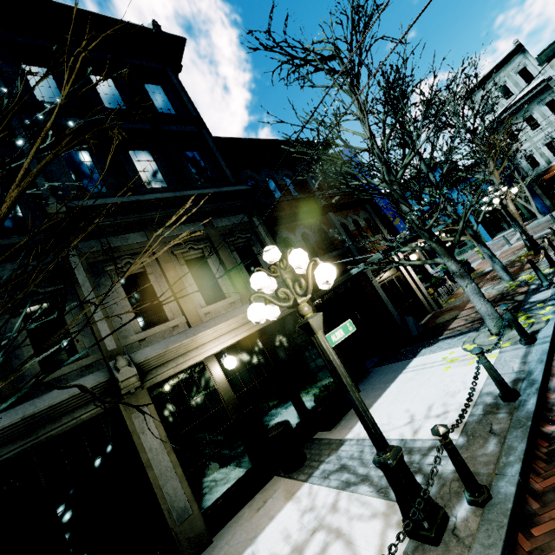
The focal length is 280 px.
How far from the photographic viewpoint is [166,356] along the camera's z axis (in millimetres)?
5820

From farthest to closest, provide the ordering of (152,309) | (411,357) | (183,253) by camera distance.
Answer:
1. (411,357)
2. (183,253)
3. (152,309)

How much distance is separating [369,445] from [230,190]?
25.0ft

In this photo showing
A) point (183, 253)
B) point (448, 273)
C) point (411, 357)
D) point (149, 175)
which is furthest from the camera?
point (448, 273)

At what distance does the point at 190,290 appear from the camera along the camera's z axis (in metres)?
7.09

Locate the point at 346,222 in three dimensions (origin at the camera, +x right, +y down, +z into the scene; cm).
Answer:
(310, -248, 1248)

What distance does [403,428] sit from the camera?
5145mm

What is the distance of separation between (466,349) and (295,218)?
688 cm

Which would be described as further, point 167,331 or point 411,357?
point 411,357

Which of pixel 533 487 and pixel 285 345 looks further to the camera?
pixel 285 345

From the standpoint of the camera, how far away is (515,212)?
1407cm

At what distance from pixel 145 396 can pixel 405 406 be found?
211 inches

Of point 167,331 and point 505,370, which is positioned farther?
point 167,331

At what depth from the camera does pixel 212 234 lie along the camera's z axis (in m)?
7.96

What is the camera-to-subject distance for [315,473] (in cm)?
534

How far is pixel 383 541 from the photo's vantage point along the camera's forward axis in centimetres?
320

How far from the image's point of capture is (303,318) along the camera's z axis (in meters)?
3.49

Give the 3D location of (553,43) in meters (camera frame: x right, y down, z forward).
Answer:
(23.03, -19.49, 23.14)

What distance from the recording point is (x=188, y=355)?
612cm

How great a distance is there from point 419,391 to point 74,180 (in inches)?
377

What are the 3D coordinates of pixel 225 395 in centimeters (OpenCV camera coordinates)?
(-117, 269, 632)

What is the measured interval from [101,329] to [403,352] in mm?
8888

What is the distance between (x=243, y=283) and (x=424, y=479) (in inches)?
221
